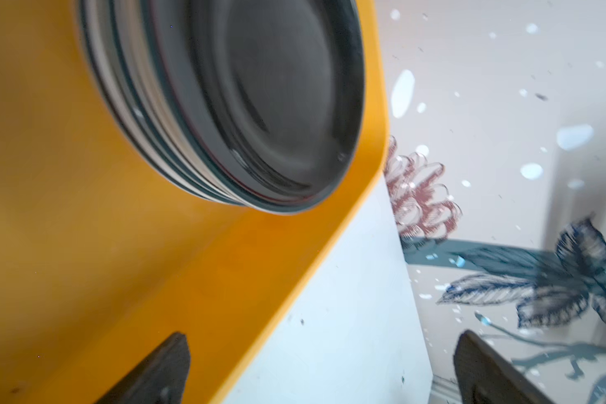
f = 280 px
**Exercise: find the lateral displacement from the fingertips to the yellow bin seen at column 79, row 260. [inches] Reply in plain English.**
To be in line with the yellow bin, the fingertips should slide 4.7 inches to the left.

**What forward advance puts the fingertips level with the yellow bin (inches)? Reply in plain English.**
The forward distance from the fingertips along the gripper's axis to the yellow bin is 1.9 inches.

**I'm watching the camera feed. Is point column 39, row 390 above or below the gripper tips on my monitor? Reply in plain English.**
In the photo, point column 39, row 390 is below the gripper tips.

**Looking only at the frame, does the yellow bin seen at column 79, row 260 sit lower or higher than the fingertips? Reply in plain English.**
The yellow bin seen at column 79, row 260 is higher in the frame.

